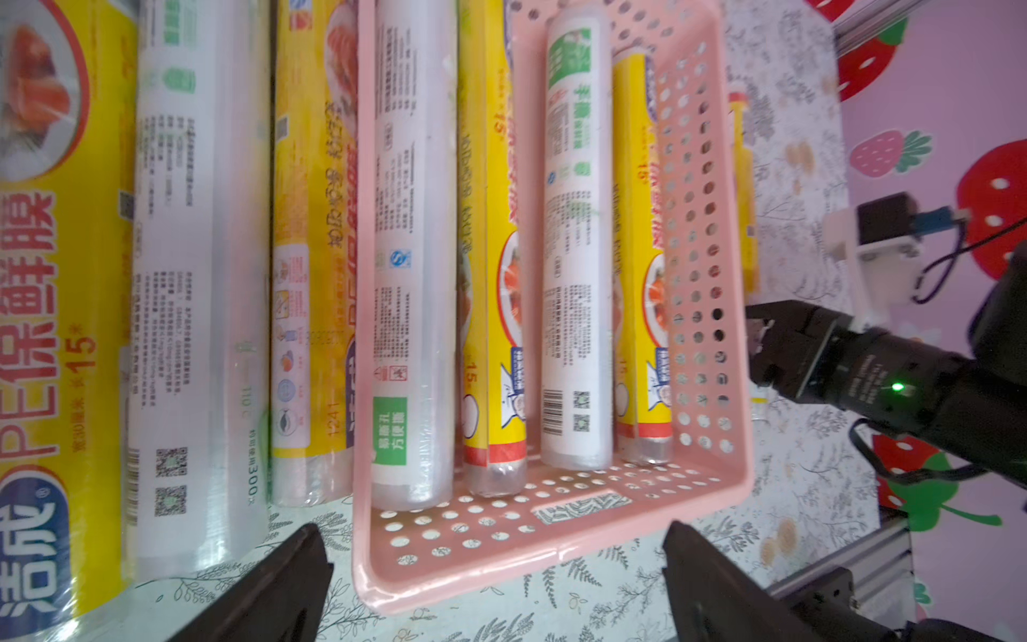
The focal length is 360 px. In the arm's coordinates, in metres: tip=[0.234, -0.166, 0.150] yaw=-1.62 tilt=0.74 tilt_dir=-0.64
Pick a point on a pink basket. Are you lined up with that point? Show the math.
Pink basket: at (426, 556)
Where the gripper would land if lowered vertically: (417, 462)
Error right in the picture ≈ 0.000 m
Error up in the picture ≈ -0.033 m
Picture right, in the arm's axes = (cos(yaw), sin(yaw)) = (cos(-1.62), sin(-1.62)) = (-0.049, -0.999)
Picture up, in the arm's axes = (-sin(yaw), cos(yaw)) = (0.999, -0.049)
Move = error right · picture right + error up · picture up = 0.000 · (-0.049, -0.999) + (-0.033) · (0.999, -0.049) = (-0.033, 0.002) m
Target = tip + move = (0.234, -0.166) + (-0.033, 0.002) = (0.201, -0.164) m
Length of the move = √((-0.033)² + 0.002²) = 0.033 m
Lined up (within 0.02 m)? 0.033 ≥ 0.02, so no
